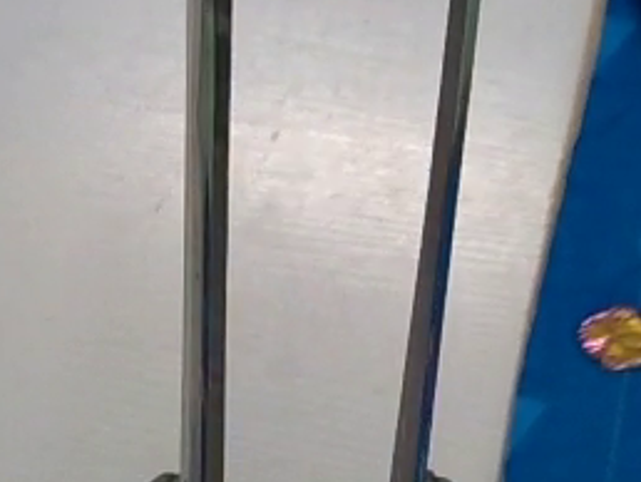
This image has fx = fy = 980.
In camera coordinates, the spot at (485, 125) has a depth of 0.403 m.
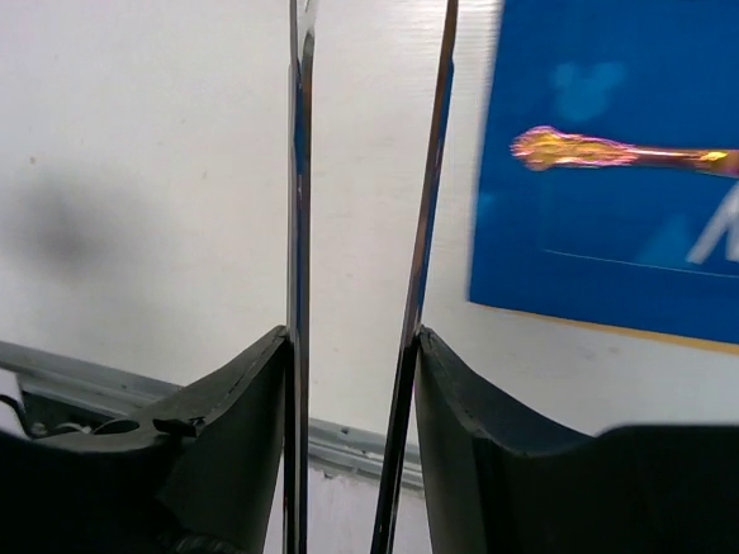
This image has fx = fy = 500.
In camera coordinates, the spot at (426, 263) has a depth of 0.352 m.
